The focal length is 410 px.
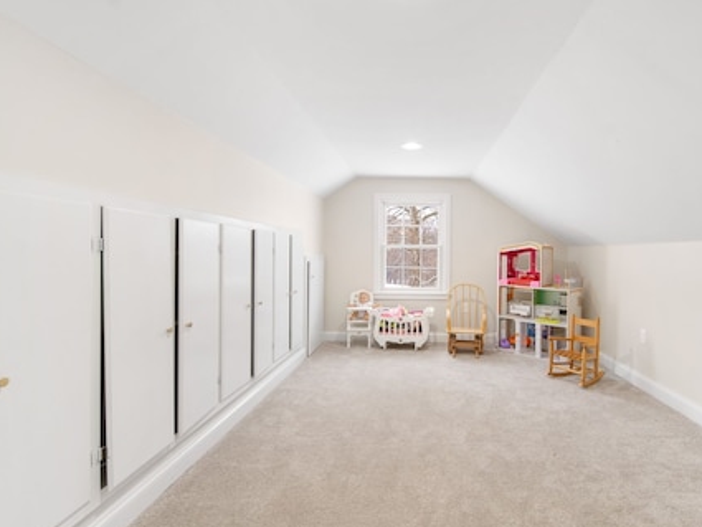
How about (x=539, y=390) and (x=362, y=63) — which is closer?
(x=362, y=63)

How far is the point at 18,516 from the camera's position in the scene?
1530mm

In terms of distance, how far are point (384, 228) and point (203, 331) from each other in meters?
3.63

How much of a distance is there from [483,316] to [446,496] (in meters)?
3.41

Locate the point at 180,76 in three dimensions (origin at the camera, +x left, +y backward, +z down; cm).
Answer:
(80, -213, -91)

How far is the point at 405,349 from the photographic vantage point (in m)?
5.28

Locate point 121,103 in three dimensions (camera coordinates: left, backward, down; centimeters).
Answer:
(100, -202, -72)

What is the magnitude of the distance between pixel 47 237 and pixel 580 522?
2.44 m

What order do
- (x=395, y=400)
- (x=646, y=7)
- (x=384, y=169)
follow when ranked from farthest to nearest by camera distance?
1. (x=384, y=169)
2. (x=395, y=400)
3. (x=646, y=7)

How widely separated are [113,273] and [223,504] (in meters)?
1.20

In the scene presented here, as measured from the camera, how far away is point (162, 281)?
7.33ft

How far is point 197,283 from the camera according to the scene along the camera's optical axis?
8.32ft

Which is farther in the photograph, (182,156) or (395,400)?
(395,400)

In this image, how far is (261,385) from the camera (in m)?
3.53

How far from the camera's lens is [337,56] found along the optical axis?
7.34ft

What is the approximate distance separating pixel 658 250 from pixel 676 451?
1707 millimetres

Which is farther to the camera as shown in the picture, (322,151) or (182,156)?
(322,151)

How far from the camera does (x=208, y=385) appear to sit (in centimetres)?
271

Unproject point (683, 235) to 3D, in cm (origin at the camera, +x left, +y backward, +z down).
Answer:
(-253, -271, -21)

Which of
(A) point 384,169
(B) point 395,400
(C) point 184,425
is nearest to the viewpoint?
(C) point 184,425

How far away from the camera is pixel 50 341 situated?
1.65m

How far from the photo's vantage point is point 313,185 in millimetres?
4965

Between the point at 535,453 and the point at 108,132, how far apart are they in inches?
111
